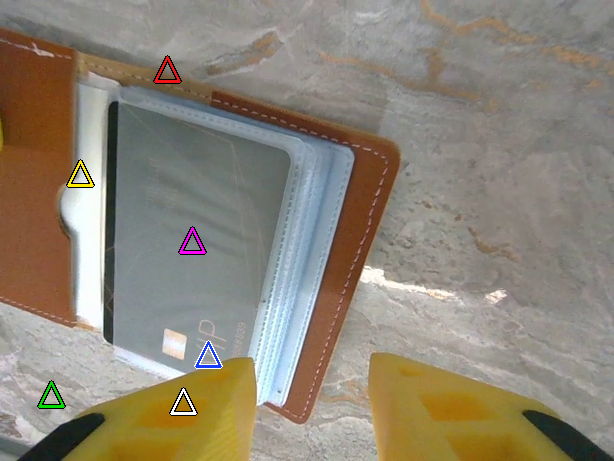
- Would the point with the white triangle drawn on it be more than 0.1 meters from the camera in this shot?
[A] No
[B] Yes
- [A] No
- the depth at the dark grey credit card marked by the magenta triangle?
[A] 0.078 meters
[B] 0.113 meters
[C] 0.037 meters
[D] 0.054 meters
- [B] 0.113 meters
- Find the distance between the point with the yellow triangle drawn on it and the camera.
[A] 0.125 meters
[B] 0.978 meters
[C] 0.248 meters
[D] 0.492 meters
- [A] 0.125 meters
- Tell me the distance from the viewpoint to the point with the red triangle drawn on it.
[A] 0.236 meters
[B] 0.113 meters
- [B] 0.113 meters
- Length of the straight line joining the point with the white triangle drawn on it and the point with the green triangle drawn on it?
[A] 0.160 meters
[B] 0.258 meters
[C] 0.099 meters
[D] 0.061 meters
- [A] 0.160 meters
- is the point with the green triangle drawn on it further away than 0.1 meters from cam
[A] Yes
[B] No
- [A] Yes
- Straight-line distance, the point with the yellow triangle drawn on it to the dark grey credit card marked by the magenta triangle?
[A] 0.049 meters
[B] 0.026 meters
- [A] 0.049 meters
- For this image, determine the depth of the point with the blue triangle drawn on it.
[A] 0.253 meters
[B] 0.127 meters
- [B] 0.127 meters
